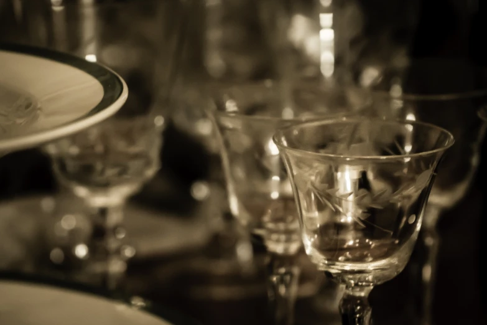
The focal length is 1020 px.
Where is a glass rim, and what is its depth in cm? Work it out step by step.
Pixel: (359, 158)
Endpoints: (272, 138), (454, 142)
Size in pixels = √((454 - 272)² + (142 - 138)²) = 182 px
True size ≈ 8.3 cm
Distance from the camera = focal length × true size / size in pixels = 1020 × 8.3 / 182 = 46.5 cm
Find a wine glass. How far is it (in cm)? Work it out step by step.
Pixel: (267, 170)
Endpoints: (262, 84), (277, 323)
Size in pixels = √((277 - 262)² + (323 - 84)²) = 239 px
True size ≈ 13.1 cm
Distance from the camera = focal length × true size / size in pixels = 1020 × 13.1 / 239 = 55.9 cm
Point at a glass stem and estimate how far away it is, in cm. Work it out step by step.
Pixel: (107, 246)
Endpoints: (107, 206), (108, 289)
Size in pixels = √((108 - 107)² + (289 - 206)²) = 83 px
True size ≈ 5.2 cm
Distance from the camera = focal length × true size / size in pixels = 1020 × 5.2 / 83 = 63.9 cm
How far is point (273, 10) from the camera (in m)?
0.817
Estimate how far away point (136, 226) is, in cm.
77.1
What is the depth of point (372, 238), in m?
0.462
